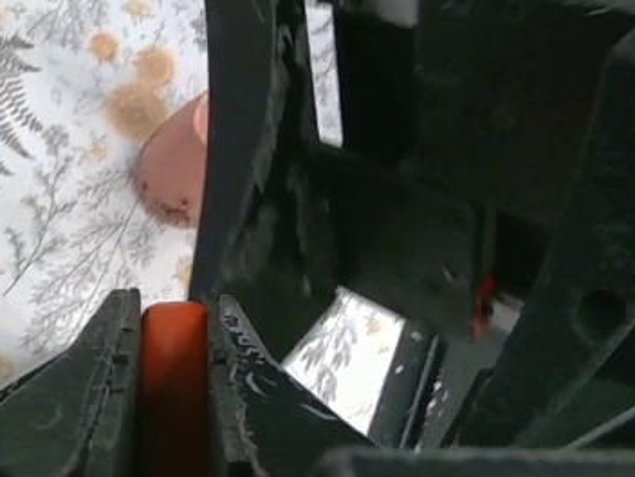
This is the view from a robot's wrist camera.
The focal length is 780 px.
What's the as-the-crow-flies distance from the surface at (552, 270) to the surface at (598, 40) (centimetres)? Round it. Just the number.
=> 4
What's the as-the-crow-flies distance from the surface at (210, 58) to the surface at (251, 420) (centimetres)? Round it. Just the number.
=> 11
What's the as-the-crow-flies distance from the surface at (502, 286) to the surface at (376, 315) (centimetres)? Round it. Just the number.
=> 37
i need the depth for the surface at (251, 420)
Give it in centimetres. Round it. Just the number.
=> 9
